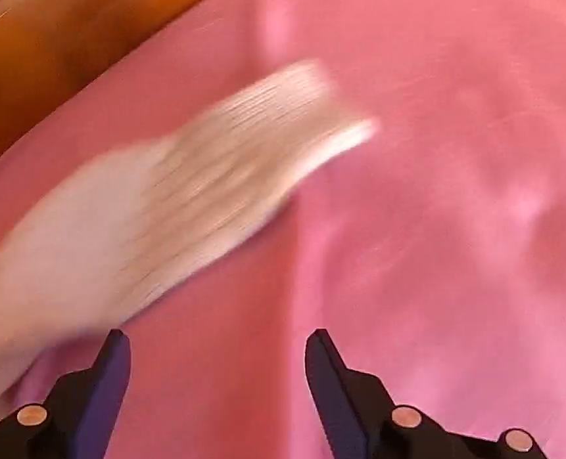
Which is at less depth: the spot at pixel (352, 213) or the spot at pixel (403, 318)? Answer in a sentence.
Answer: The nearer one is the spot at pixel (403, 318).
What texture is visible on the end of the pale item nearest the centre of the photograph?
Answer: Ribbed, with parallel ridges
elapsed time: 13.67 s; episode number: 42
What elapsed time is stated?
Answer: 13.67 s
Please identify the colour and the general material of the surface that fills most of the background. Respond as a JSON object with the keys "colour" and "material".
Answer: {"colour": "pink", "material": "fabric"}
Where along the depth axis is the pink bed cover located at (510, 195), counting from the camera? Tell me briefly.
Answer: Somewhere near 7.0 in.
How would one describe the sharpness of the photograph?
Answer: Blurred, apparently by motion
Compute the depth of the spot at pixel (428, 354) in camera coordinates. Tell me briefly.
Answer: Estimated at 5.9 in.
